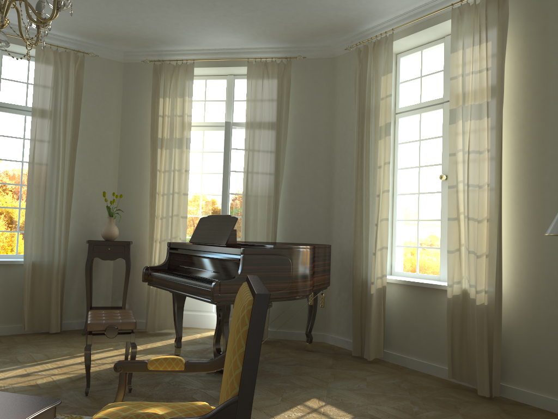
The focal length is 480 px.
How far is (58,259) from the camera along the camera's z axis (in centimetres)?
577

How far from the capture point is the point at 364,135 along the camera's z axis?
5.24m

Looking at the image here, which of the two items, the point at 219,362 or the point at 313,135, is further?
the point at 313,135

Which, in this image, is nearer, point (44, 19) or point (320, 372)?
point (44, 19)

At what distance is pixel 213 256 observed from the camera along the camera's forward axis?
163 inches

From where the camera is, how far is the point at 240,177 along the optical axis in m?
6.22

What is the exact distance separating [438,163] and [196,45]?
3.27 meters

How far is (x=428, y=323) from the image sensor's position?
4.66 metres

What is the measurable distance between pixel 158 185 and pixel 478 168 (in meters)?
3.79

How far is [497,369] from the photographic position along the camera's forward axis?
12.9ft

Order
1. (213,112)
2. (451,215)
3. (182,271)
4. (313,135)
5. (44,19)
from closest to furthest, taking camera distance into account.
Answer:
(44,19)
(451,215)
(182,271)
(313,135)
(213,112)

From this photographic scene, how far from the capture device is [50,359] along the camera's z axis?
4623mm

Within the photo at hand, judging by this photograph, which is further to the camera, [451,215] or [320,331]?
[320,331]

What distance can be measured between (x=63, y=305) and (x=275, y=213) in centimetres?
276

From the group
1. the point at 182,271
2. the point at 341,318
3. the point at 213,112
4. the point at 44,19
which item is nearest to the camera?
the point at 44,19

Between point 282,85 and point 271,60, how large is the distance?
48cm

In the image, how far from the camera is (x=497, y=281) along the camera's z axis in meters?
3.93

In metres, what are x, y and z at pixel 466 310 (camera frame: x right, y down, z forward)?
(1.66, 0.89, 4.26)

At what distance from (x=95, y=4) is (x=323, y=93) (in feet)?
9.01

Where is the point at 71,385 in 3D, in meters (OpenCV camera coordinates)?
(-1.67, 1.42, 3.90)

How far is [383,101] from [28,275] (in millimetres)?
4458

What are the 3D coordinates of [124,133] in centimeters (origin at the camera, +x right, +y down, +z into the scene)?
(-205, -101, 641)

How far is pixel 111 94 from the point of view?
6.36 metres
